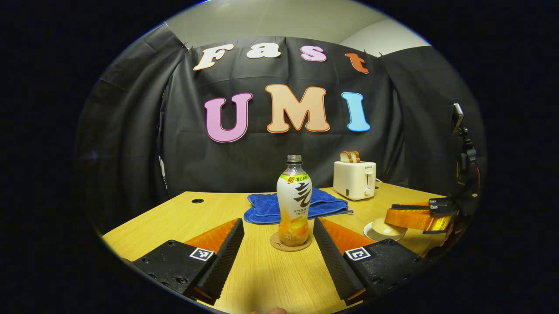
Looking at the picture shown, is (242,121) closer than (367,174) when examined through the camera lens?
No

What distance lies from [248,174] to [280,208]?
512 millimetres

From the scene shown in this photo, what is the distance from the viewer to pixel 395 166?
2.408 feet

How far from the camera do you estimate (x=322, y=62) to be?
732 millimetres

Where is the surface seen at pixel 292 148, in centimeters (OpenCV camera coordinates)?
(6.8, -6.5, 72.5)

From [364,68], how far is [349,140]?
743mm

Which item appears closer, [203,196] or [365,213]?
[365,213]

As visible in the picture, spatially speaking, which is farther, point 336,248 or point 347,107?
point 347,107

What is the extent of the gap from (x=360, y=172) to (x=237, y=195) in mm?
534

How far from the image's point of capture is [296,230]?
0.710 ft

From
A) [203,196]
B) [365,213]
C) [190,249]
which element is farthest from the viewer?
[203,196]

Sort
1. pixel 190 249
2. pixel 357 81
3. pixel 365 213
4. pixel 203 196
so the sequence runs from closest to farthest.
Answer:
pixel 190 249 → pixel 365 213 → pixel 203 196 → pixel 357 81

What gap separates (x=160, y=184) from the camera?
0.545 m

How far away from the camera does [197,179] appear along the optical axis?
0.661 metres

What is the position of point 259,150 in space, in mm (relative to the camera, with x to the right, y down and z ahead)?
(-103, -54, 706)

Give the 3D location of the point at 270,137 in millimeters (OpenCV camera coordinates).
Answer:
(-43, -128, 707)

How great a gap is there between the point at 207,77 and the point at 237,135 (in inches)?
20.37

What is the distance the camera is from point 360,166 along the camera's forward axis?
0.460 m

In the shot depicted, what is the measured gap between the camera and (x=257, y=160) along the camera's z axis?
709 mm

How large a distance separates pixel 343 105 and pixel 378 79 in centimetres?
52.4

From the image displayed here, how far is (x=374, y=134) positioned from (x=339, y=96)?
36.0 cm

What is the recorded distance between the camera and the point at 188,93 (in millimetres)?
624

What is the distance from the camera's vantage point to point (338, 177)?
0.586m
